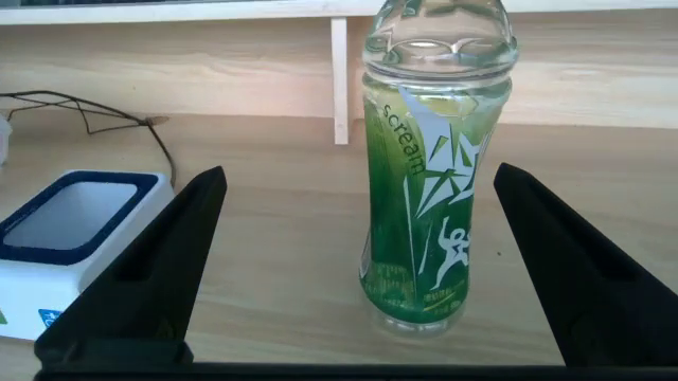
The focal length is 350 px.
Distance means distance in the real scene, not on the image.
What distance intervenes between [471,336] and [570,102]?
409mm

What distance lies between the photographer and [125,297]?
0.071 m

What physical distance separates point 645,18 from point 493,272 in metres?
0.394

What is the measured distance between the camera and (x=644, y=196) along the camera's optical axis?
35.5 cm

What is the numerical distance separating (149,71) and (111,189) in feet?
1.425

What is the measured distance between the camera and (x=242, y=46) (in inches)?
22.01

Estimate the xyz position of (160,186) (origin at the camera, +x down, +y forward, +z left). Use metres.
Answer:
(-0.001, 0.277, 0.141)

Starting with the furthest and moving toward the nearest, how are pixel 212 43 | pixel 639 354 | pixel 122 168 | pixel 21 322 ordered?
pixel 212 43 → pixel 122 168 → pixel 21 322 → pixel 639 354

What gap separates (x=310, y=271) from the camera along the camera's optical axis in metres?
0.291

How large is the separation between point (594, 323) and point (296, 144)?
1.480ft

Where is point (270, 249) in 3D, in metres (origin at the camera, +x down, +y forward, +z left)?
(0.055, 0.318, 0.061)

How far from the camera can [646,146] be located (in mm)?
439

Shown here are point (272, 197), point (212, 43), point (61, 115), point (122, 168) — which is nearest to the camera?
point (272, 197)

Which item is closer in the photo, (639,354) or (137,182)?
(639,354)

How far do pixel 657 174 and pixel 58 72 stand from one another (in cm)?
94.0

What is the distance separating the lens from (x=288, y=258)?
0.305 meters

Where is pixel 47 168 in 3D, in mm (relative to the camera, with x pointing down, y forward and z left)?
(-27, 486, 406)

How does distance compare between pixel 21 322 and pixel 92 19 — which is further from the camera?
pixel 92 19

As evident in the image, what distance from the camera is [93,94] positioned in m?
0.666

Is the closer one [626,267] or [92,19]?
[626,267]

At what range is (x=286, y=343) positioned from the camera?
23.5cm

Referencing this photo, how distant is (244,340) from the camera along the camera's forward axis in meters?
0.239

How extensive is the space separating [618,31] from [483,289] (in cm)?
39.6
